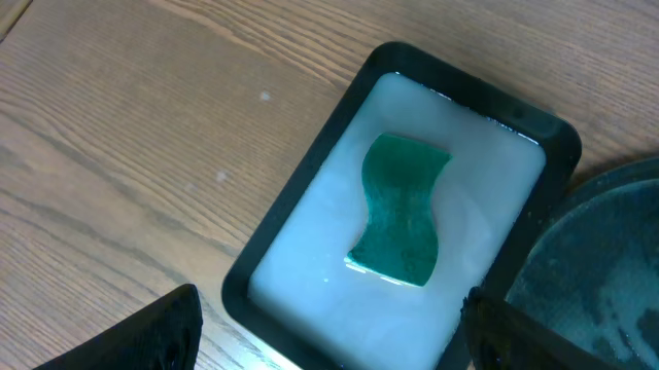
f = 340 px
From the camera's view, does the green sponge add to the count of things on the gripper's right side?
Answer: yes
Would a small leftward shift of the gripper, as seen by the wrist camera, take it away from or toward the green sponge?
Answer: away from
